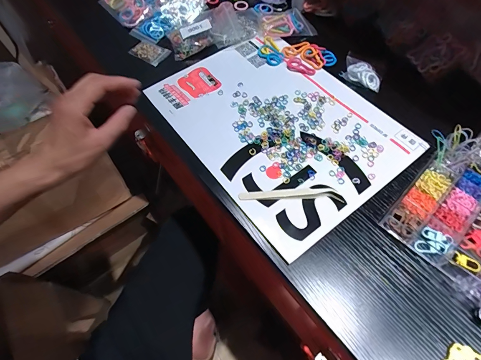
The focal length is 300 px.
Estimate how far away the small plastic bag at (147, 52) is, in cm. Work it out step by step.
Edges: (128, 52), (171, 51)
Real size across the line of sight ≈ 7.0 cm
Size in pixels = √((171 - 128)² + (52 - 51)²) = 43 px
Depth = focal length × real size / size in pixels = 300 × 7.0 / 43 = 48.8 cm
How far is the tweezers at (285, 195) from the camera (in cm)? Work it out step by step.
Edges: (238, 194), (343, 197)
Real size across the line of sight ≈ 12.4 cm
Size in pixels = √((343 - 238)² + (197 - 194)²) = 105 px
Depth = focal length × real size / size in pixels = 300 × 12.4 / 105 = 35.4 cm
